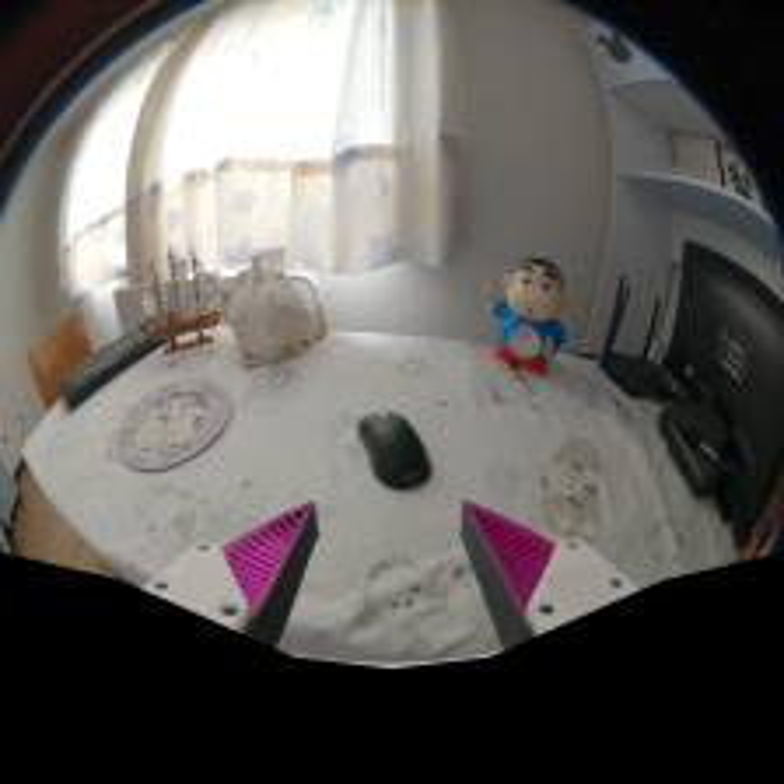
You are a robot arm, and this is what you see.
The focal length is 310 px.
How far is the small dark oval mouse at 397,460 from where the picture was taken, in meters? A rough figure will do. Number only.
0.35

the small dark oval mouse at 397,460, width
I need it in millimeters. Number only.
59

